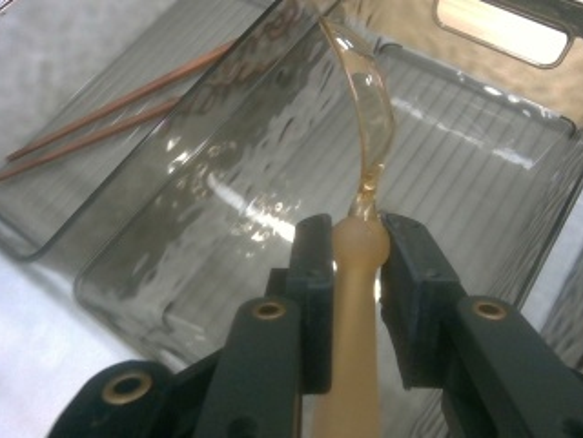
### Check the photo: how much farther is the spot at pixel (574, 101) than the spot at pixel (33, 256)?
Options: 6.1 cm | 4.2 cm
6.1 cm

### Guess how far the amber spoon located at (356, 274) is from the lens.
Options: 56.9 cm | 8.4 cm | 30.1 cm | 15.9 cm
8.4 cm

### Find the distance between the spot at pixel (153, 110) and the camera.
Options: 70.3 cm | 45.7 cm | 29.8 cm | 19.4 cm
29.8 cm

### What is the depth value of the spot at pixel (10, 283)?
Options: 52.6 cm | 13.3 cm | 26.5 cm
26.5 cm

